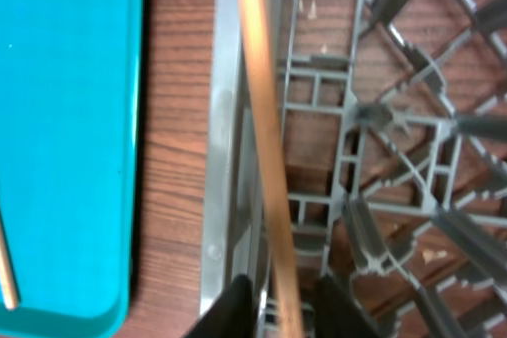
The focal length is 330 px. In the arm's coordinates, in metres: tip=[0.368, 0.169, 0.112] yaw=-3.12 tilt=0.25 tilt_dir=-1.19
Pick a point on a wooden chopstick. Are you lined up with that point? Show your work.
Wooden chopstick: at (6, 276)
Spot straight below the gripper: (298, 198)
Gap right in the picture: about -0.218 m
Gap up in the picture: about -0.072 m
Picture right, in the arm's axes = (cos(yaw), sin(yaw)) = (cos(-3.12), sin(-3.12)) = (-1.000, -0.022)
Picture up, in the arm's axes = (-sin(yaw), cos(yaw)) = (0.022, -1.000)
Move = gap right * picture right + gap up * picture up = -0.218 * (-1.000, -0.022) + (-0.072) * (0.022, -1.000) = (0.216, 0.077) m
Target = tip + move = (0.368, 0.169) + (0.216, 0.077) = (0.584, 0.246) m
Distance to move = sqrt(0.216^2 + 0.077^2) = 0.229 m
Lined up (within 0.02 m)? 0.229 >= 0.02, so no
